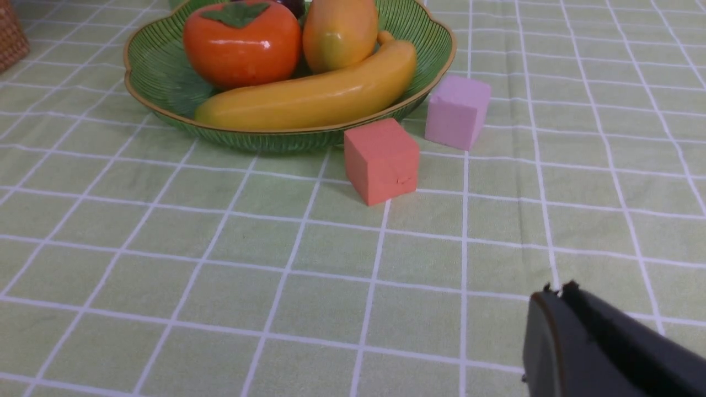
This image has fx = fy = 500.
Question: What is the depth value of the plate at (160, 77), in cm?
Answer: 38.7 centimeters

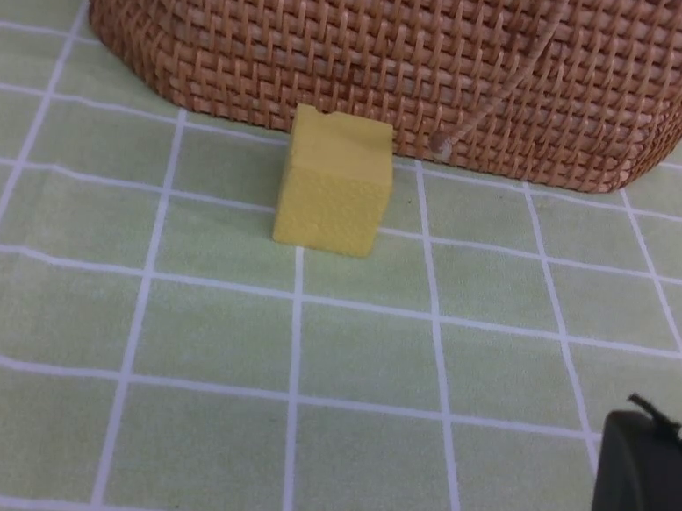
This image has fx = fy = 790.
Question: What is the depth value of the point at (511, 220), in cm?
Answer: 31.0 centimeters

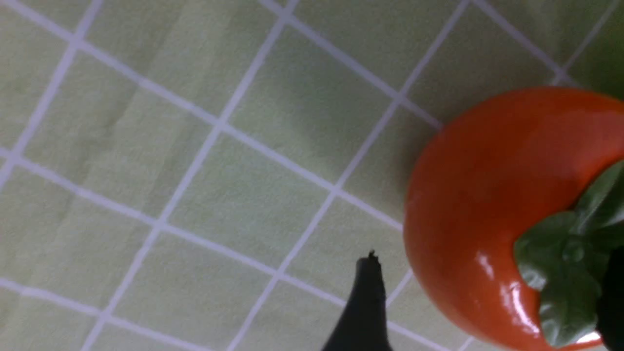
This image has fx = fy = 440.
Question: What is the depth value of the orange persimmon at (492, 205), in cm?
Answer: 11.1 centimeters

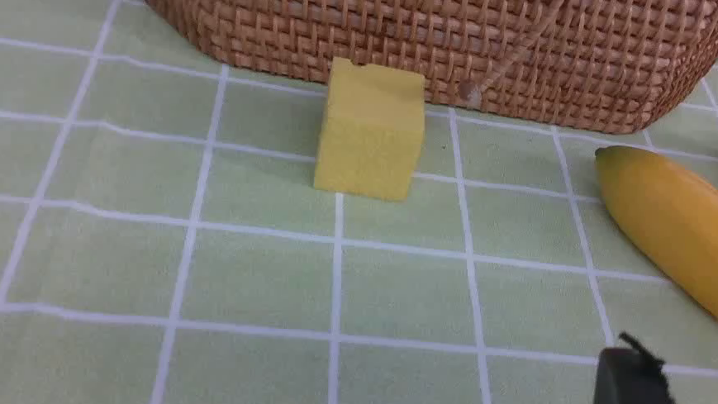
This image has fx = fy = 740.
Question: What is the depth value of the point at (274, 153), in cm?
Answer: 27.2 centimeters

